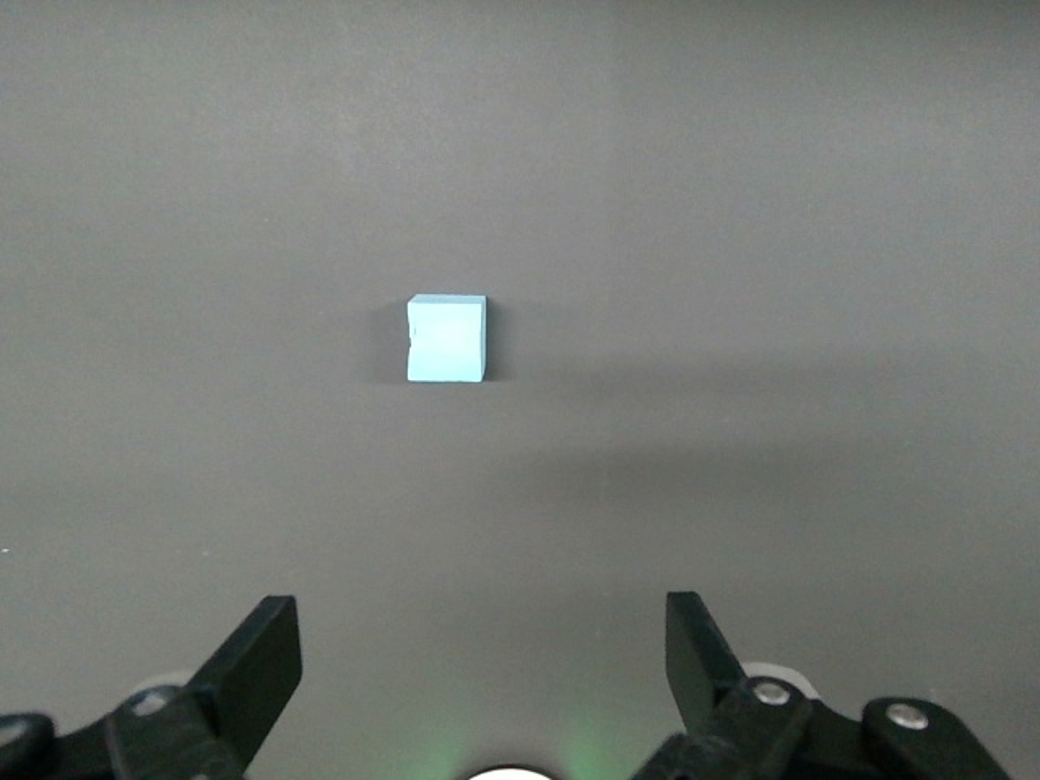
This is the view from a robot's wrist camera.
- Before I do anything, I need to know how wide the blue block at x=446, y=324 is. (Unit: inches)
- 2.3 inches
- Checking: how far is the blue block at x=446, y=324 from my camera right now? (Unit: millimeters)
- 483 millimeters
